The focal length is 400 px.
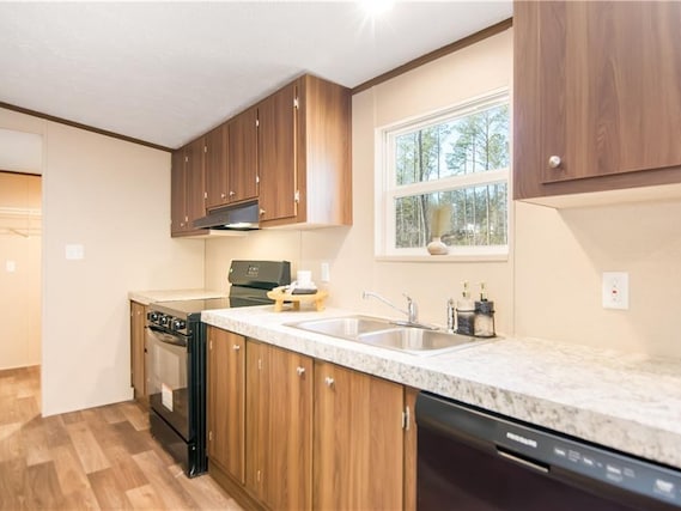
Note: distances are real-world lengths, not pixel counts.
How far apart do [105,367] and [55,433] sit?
2.18 feet

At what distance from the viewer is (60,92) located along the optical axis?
2.74 m

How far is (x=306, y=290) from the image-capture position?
93.2 inches

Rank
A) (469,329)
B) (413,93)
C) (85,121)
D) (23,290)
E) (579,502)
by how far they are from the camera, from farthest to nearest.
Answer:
(23,290) → (85,121) → (413,93) → (469,329) → (579,502)

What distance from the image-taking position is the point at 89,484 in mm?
2289

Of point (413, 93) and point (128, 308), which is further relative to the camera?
point (128, 308)

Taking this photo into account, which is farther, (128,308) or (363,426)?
(128,308)

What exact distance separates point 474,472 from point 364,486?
47cm

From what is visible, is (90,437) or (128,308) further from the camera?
(128,308)

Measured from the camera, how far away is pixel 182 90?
2.56 metres

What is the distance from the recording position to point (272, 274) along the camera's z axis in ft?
9.38

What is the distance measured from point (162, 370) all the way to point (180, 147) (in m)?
2.10

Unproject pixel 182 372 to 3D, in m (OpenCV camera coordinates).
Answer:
(-0.93, 0.69, 2.41)

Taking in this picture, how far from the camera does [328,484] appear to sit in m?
1.50

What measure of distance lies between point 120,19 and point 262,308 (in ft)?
5.32

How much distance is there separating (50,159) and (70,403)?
1.98 m

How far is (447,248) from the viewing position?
1.93m

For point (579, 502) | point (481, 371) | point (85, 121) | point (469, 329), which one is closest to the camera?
point (579, 502)

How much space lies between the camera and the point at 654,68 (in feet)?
3.11

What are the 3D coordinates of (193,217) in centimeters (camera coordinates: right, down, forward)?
(-127, -33, 351)

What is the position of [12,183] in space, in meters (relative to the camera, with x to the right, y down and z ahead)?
(-3.61, -0.79, 4.56)

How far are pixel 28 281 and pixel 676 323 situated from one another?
566 centimetres

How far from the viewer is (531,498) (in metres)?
0.93
